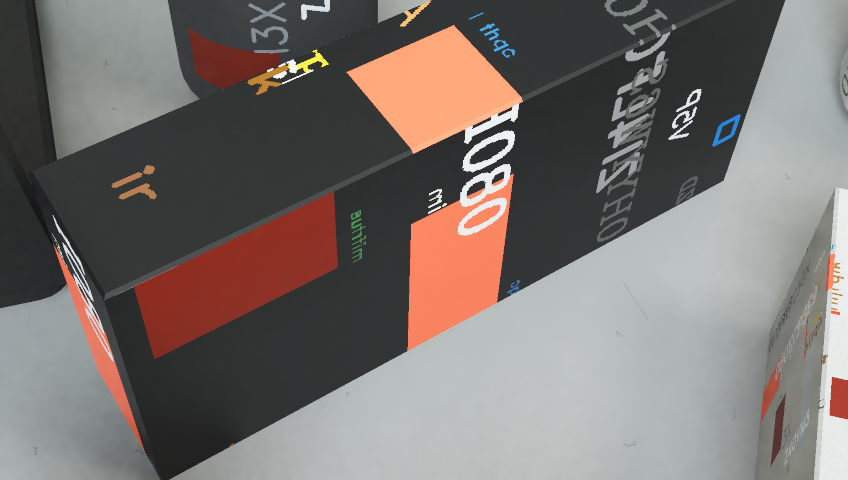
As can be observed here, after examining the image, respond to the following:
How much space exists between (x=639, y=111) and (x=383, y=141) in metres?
0.077

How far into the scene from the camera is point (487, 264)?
0.323 metres

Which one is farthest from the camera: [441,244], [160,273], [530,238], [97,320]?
[530,238]

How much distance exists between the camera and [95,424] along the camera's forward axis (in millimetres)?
317

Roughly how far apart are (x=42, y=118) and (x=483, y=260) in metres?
0.141

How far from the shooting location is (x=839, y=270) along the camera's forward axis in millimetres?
274

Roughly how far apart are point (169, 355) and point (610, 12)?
0.129 m

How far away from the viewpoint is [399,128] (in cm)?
27.1

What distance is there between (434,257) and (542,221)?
3.5cm

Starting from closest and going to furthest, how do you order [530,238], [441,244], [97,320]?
[97,320]
[441,244]
[530,238]

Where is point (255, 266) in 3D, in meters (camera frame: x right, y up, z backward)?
(-0.036, -0.006, -0.264)

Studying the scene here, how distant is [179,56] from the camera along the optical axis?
377mm

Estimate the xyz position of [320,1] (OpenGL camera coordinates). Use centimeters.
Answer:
(-2.8, 6.5, -34.0)

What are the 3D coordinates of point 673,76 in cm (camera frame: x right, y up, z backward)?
(6.2, 4.1, -30.9)

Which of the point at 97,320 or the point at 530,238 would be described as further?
the point at 530,238

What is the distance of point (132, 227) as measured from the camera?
253mm

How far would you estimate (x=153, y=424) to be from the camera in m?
0.286

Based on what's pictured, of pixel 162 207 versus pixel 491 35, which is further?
pixel 491 35

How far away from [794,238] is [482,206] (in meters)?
0.110

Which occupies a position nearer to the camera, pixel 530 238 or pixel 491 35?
pixel 491 35

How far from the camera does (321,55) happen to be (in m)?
0.284

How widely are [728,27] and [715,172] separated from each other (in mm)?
66

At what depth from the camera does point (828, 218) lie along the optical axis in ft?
0.951
